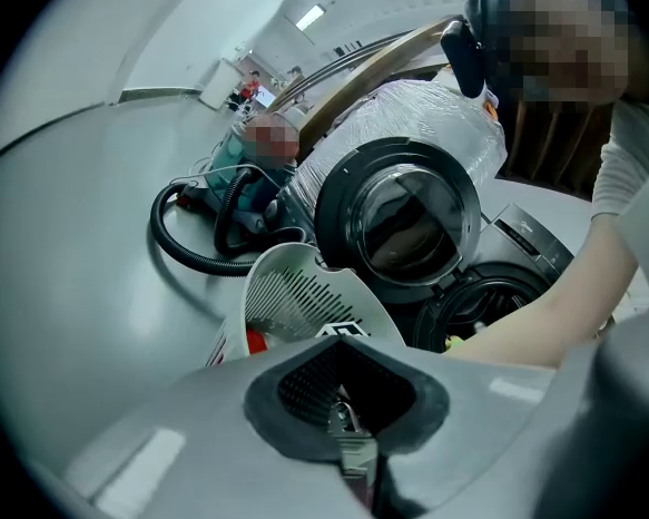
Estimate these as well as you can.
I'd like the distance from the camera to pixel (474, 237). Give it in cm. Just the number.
36.6
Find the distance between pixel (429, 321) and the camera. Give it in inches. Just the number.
19.1
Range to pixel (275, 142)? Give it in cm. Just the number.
47.6
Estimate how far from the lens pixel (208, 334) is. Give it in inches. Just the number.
13.6
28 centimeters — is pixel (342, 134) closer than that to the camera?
no
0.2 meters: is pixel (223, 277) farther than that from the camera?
yes
